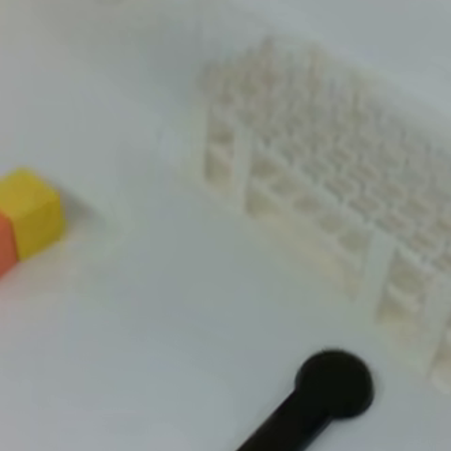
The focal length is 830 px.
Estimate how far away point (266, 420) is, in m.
0.424
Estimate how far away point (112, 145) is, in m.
0.574
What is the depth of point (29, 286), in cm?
48.0
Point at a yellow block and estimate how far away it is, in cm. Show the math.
Position in the image: (18, 195)
Edges: (5, 177), (50, 243)
Apparent size = √((50 - 5)² + (243 - 177)²) = 80 px
Real size ≈ 4.6 cm
Depth = focal length · real size / apparent size = 830 · 4.6 / 80 = 47.7 cm
